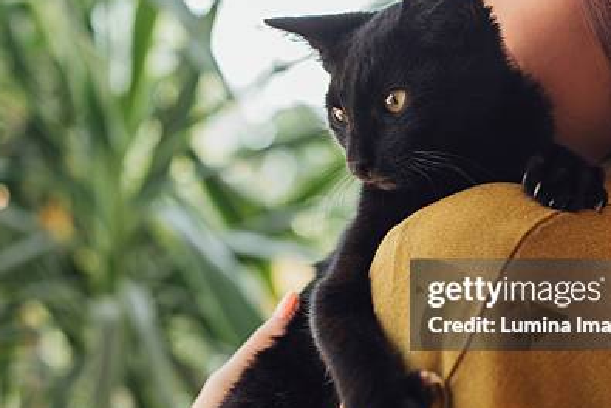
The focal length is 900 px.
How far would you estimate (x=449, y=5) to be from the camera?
650 mm

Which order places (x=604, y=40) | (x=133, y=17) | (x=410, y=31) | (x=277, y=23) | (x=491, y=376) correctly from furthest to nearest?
(x=133, y=17), (x=277, y=23), (x=410, y=31), (x=604, y=40), (x=491, y=376)

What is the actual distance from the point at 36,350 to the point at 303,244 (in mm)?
446

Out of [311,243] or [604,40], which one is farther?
[311,243]

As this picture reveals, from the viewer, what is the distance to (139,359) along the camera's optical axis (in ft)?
4.25

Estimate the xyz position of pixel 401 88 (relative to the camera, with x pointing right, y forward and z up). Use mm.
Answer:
(72, 666, 86)

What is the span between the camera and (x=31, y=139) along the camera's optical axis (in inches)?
58.0

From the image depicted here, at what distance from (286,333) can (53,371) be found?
746 millimetres

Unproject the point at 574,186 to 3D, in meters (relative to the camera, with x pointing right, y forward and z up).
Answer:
(0.15, 0.51, 0.01)

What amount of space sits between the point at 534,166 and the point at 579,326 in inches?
5.5

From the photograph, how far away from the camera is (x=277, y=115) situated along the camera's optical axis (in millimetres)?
1416

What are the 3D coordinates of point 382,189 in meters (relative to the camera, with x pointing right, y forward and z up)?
(0.06, 0.68, 0.01)

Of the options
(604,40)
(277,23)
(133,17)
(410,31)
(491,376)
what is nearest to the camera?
(491,376)

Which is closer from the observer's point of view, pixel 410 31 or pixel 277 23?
pixel 410 31

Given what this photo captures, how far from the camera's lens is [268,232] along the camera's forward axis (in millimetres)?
1392

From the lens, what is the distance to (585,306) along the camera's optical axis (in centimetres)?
44

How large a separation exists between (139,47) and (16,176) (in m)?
0.28

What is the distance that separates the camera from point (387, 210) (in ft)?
2.14

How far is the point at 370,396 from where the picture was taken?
0.45m

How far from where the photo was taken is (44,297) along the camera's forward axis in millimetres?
1330

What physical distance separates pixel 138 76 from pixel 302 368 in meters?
0.88

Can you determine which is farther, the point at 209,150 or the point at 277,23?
the point at 209,150

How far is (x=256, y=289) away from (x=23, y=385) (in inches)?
15.5
